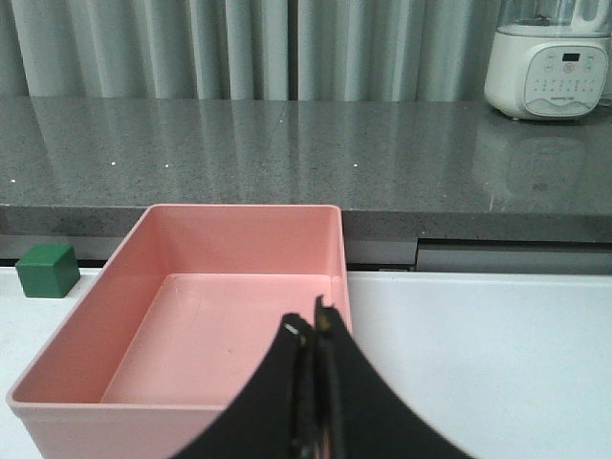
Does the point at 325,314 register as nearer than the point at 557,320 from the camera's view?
Yes

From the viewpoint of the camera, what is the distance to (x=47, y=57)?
1.160 m

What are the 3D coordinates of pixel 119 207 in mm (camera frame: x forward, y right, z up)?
(607, -236, 15)

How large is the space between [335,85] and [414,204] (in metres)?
0.633

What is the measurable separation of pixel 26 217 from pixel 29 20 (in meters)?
0.729

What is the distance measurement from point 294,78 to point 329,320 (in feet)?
3.691

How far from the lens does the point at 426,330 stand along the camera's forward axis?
535mm

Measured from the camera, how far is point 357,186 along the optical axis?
672 millimetres

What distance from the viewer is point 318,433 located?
0.340ft

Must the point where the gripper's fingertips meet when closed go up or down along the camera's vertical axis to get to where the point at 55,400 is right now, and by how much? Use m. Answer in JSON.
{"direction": "down", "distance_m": 0.110}

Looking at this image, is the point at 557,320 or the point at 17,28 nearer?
the point at 557,320

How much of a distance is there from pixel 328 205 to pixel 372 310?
148mm

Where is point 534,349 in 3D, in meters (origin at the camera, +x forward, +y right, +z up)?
(0.510, 0.248, -0.141)

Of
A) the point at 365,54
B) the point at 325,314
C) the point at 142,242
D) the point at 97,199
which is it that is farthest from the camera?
the point at 365,54

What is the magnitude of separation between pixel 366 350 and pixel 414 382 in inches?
2.40

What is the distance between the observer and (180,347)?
50.5cm

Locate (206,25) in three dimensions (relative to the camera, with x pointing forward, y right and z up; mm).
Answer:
(1115, -228, 454)

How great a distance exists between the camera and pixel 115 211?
609 millimetres

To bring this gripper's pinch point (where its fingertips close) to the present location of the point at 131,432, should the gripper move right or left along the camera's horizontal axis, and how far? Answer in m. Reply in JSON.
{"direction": "left", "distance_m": 0.121}

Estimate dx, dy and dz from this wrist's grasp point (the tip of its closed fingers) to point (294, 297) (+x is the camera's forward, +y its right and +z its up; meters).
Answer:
(0.468, -0.014, -0.067)

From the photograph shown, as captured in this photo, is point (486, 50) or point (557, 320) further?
point (486, 50)

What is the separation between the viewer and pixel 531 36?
892 mm

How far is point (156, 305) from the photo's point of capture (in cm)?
56.9

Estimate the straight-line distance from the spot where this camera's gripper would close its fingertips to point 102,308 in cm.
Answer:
38.8

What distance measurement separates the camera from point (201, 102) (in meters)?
1.105

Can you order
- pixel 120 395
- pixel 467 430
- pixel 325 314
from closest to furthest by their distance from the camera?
pixel 325 314, pixel 467 430, pixel 120 395

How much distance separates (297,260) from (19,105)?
80.2 cm
